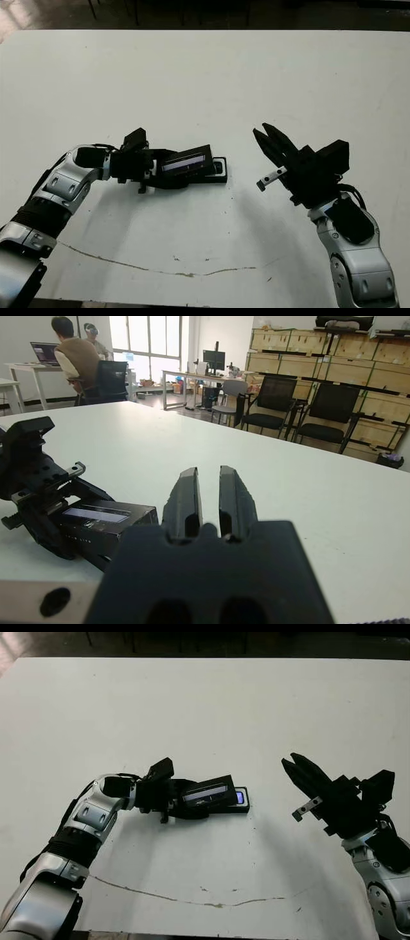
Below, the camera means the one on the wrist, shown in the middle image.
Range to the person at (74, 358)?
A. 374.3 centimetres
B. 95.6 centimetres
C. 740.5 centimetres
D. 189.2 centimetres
D. 189.2 centimetres
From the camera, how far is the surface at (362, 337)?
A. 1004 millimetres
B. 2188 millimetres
B. 2188 millimetres
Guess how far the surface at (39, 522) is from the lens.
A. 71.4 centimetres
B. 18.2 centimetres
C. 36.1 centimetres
B. 18.2 centimetres
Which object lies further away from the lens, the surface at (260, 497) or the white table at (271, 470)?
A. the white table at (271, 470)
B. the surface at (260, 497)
A. the white table at (271, 470)
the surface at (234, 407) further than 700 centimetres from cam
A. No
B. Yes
A. No
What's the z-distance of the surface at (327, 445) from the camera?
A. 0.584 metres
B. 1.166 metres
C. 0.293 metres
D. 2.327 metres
D. 2.327 metres
